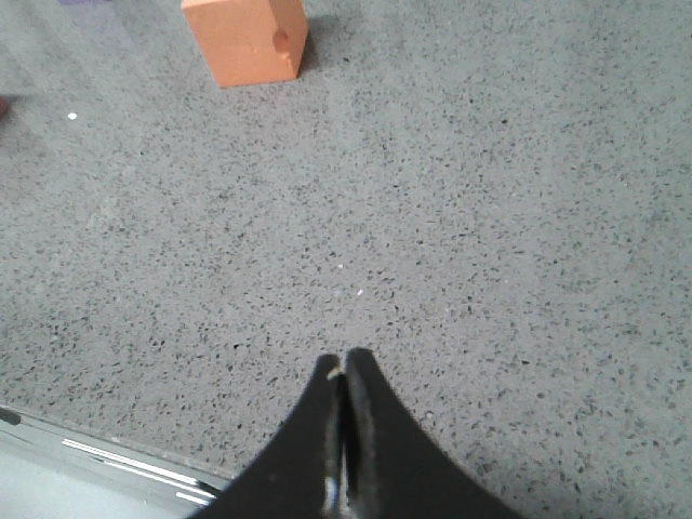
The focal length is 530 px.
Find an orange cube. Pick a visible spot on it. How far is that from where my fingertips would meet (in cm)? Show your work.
Where the fingertips would meet: at (356, 393), depth ~ 11.7 cm
Orange cube: at (251, 40), depth ~ 35.2 cm
Ahead = object depth - fingertip depth = 35.2 - 11.7 = 23.5 cm
Right of the fingertips ~ -6.3 cm
Down from the fingertips ~ -16.8 cm
Total distance = sqrt(ahead**2 + right**2 + down**2) = sqrt(23.5**2 + (-6.3)**2 + (-16.8)**2) = 29.6 cm
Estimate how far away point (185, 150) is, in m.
0.356
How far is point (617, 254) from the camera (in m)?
0.240
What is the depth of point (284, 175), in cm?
32.0
